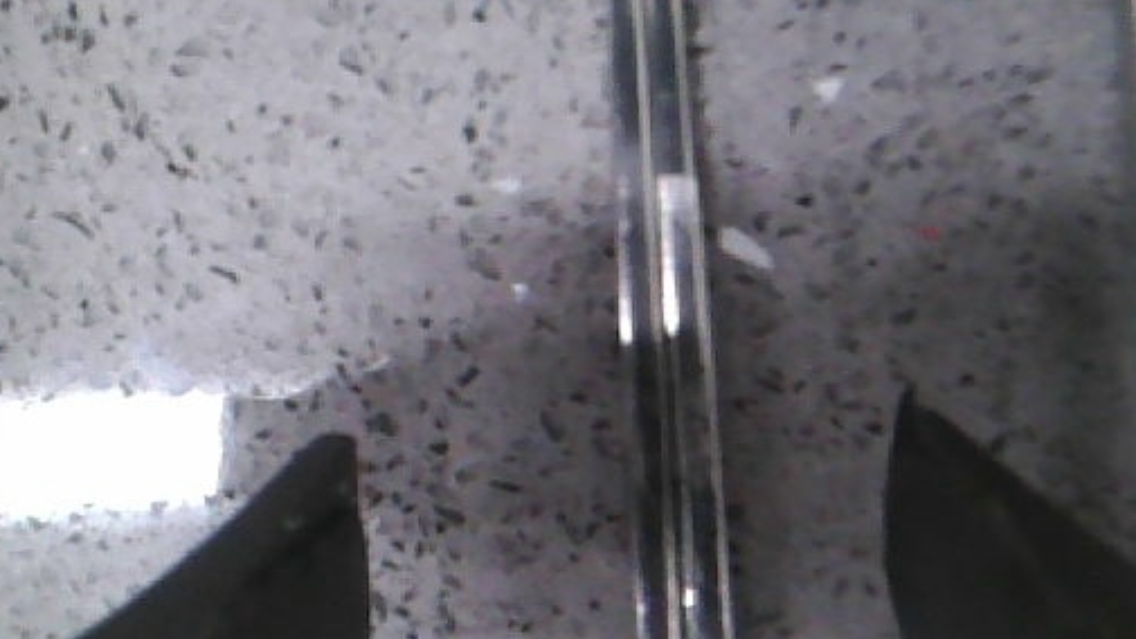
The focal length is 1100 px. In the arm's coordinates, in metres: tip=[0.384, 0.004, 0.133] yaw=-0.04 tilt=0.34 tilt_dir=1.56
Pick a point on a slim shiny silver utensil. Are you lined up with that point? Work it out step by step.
Slim shiny silver utensil: at (682, 552)
Where the gripper would land: (636, 455)
Gap right in the picture: about 0.006 m
Gap up in the picture: about -0.013 m
Picture right, in the arm's axes = (cos(yaw), sin(yaw)) = (cos(-0.04), sin(-0.04)) = (0.999, -0.040)
Picture up, in the arm's axes = (-sin(yaw), cos(yaw)) = (0.040, 0.999)
Move = gap right * picture right + gap up * picture up = 0.006 * (0.999, -0.040) + (-0.013) * (0.040, 0.999) = (0.005, -0.013) m
Goal = tip + move = (0.384, 0.004) + (0.005, -0.013) = (0.389, -0.009) m
Distance to move = sqrt(0.005^2 + (-0.013)^2) = 0.014 m
Lined up (within 0.02 m)? 0.014 < 0.02, so yes
